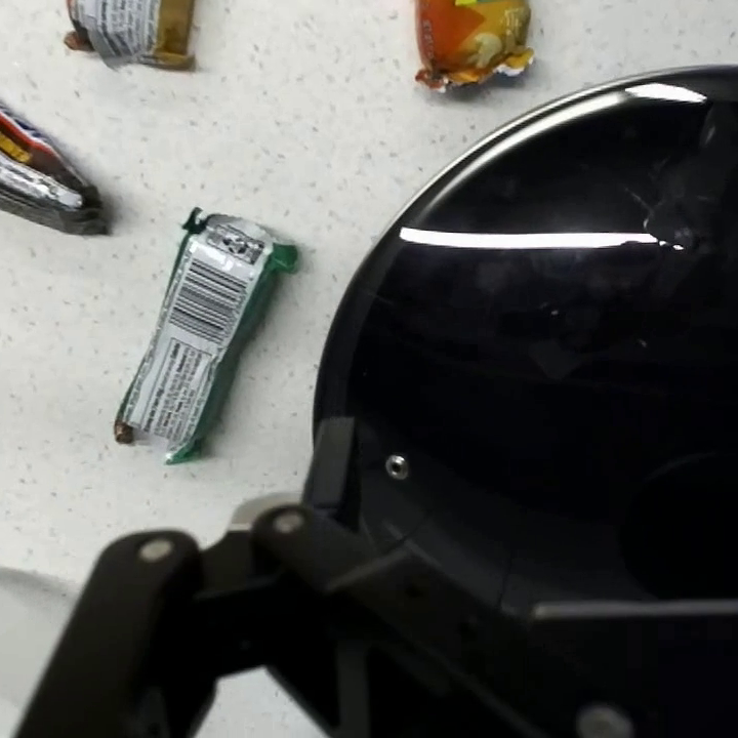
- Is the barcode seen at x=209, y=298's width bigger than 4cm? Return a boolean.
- False
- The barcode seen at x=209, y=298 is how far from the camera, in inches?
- 12.6in.
